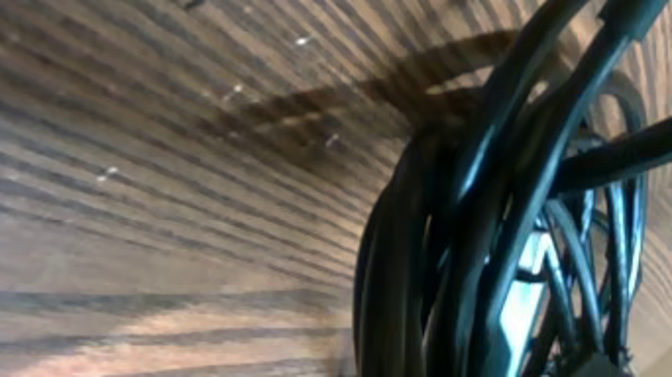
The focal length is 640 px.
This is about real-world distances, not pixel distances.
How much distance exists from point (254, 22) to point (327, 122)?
2.4 centimetres

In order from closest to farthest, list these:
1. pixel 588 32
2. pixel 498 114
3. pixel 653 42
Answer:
pixel 498 114 → pixel 588 32 → pixel 653 42

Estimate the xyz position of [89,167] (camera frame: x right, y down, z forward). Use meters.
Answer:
(-0.030, -0.002, 0.086)

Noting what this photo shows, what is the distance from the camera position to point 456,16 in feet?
0.323

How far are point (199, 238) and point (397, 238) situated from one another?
1.28 inches

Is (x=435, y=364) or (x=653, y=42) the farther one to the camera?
(x=653, y=42)

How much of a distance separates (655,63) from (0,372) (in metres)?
0.146

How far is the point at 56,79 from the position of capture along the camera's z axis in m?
0.075

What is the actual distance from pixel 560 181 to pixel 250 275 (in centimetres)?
5.9

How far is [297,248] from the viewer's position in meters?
0.124

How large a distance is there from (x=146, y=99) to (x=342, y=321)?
0.091 meters

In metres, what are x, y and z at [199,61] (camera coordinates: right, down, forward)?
(-0.016, -0.015, 0.082)

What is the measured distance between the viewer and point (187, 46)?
79 mm

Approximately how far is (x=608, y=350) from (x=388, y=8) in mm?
118

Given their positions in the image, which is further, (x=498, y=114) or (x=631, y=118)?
(x=631, y=118)

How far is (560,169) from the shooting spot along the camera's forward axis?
0.097m

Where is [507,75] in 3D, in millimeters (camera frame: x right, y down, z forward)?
(26, -17, 94)

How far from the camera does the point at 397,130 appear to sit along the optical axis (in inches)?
4.43

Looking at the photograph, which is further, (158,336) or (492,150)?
(158,336)

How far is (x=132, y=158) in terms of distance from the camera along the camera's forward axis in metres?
0.088

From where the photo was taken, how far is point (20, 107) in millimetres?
75

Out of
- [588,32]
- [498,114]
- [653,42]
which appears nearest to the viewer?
[498,114]

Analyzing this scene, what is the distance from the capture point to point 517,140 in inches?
3.75
